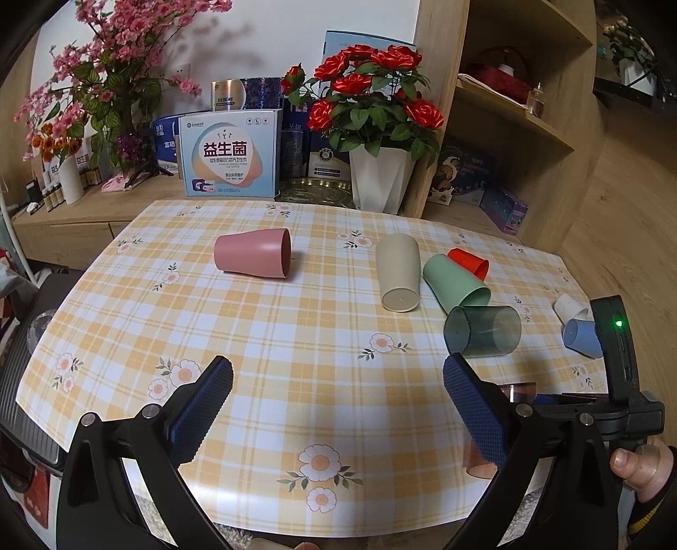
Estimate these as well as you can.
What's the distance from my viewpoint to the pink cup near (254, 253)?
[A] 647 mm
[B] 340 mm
[B]
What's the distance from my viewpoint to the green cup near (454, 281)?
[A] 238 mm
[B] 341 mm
[B]
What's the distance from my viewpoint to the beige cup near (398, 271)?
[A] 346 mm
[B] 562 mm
[A]
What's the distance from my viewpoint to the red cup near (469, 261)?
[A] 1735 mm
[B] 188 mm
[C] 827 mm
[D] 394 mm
[D]
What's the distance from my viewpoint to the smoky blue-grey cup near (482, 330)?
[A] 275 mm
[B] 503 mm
[A]
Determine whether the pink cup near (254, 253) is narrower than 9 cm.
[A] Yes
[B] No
[A]
